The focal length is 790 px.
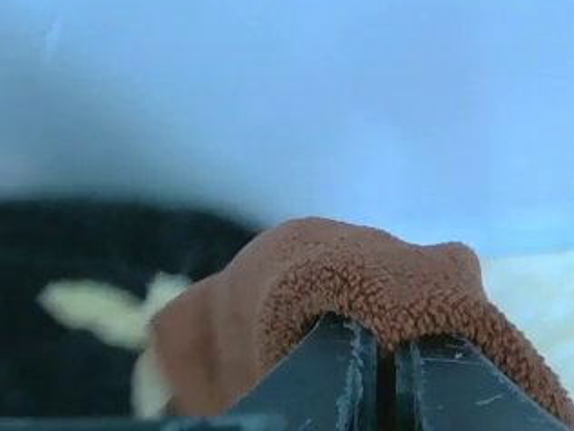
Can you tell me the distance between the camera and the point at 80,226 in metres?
0.547

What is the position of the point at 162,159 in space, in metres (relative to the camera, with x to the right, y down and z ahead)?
(-0.092, -0.043, 0.612)

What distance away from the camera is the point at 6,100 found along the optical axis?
563mm

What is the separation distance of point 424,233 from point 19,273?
1.103 ft

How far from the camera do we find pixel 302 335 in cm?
11.8

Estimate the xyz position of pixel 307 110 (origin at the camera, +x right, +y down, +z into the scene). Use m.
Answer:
(0.016, -0.075, 0.556)

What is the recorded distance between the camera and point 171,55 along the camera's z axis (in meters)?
0.519

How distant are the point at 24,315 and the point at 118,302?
0.195 ft

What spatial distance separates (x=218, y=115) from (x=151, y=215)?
3.57 inches

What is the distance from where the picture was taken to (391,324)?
0.357 ft

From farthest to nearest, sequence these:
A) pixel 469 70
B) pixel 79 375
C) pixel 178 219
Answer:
1. pixel 178 219
2. pixel 469 70
3. pixel 79 375

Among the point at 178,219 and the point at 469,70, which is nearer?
the point at 469,70

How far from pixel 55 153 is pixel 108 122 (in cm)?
5.9

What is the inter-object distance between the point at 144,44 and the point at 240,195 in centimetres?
17.4

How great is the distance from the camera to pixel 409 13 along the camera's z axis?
478mm

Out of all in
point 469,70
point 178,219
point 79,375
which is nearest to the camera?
point 79,375

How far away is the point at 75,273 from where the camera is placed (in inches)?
20.28

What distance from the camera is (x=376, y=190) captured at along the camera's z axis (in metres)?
0.635

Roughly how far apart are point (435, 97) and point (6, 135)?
310mm

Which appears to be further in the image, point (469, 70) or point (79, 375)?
point (469, 70)

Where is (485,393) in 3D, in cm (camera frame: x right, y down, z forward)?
(2.2, 2.0, 8.5)

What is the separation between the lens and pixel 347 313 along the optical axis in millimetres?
116
